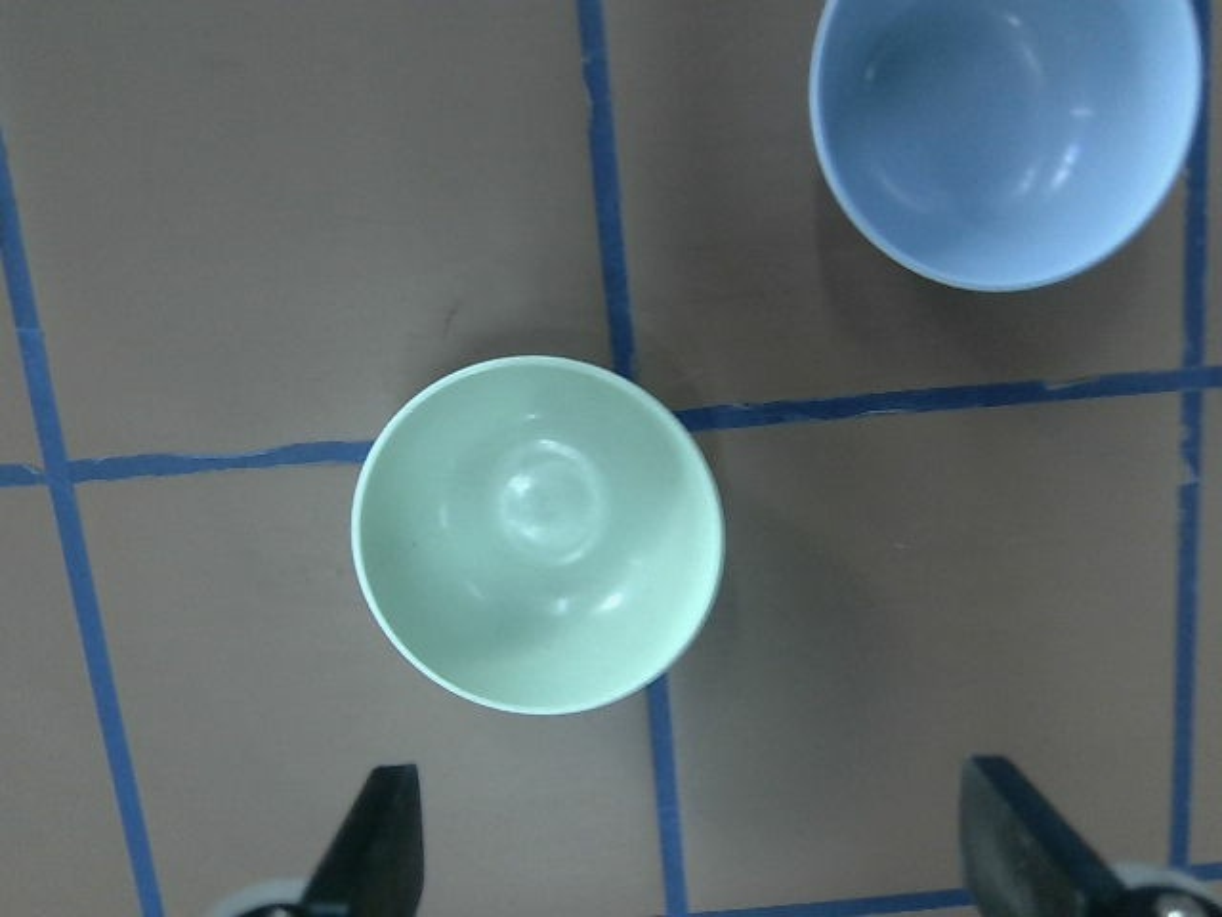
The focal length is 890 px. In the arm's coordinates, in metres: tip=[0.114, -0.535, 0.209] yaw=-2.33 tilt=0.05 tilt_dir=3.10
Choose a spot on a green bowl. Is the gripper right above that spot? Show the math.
Green bowl: at (541, 533)
Where the gripper would land: (632, 525)
Offset right in the picture ≈ -0.038 m
Offset up in the picture ≈ -0.005 m
Picture right, in the arm's axes = (cos(yaw), sin(yaw)) = (cos(-2.33), sin(-2.33)) = (-0.688, -0.725)
Picture up, in the arm's axes = (-sin(yaw), cos(yaw)) = (0.725, -0.688)
Move = offset right × picture right + offset up × picture up = -0.038 × (-0.688, -0.725) + (-0.005) × (0.725, -0.688) = (0.023, 0.031) m
Target = tip + move = (0.114, -0.535) + (0.023, 0.031) = (0.137, -0.504) m
Length of the move = √(0.023² + 0.031²) = 0.039 m
Lined up (within 0.02 m)? 0.039 ≥ 0.02, so no
